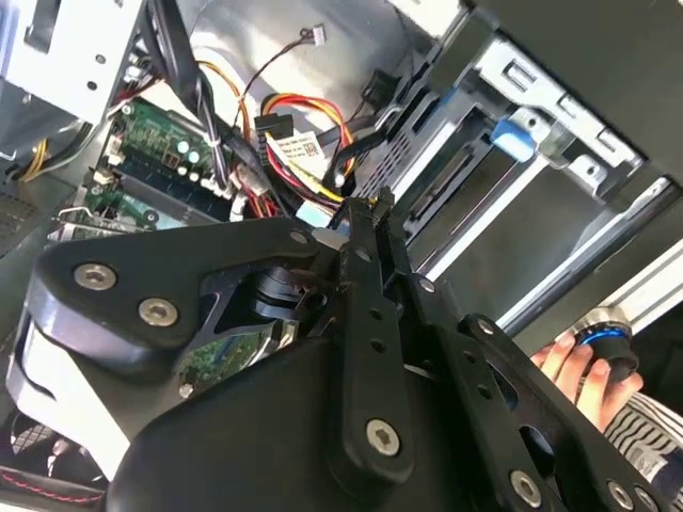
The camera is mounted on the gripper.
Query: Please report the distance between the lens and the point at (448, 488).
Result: 6.7 centimetres
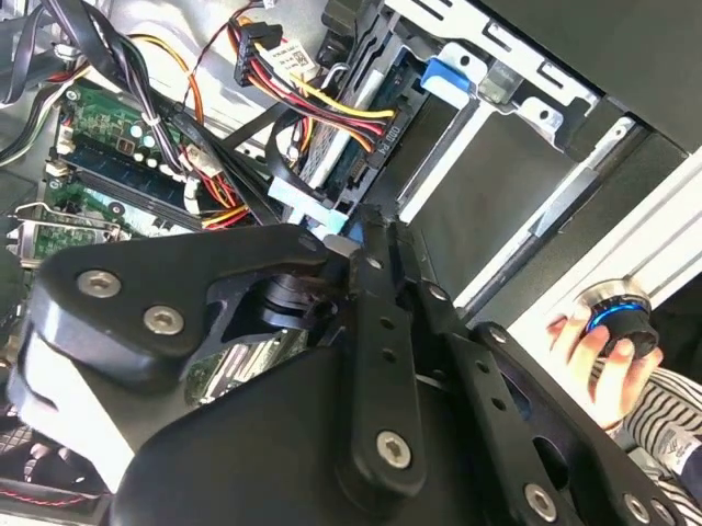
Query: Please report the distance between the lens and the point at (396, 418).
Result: 6.9 centimetres
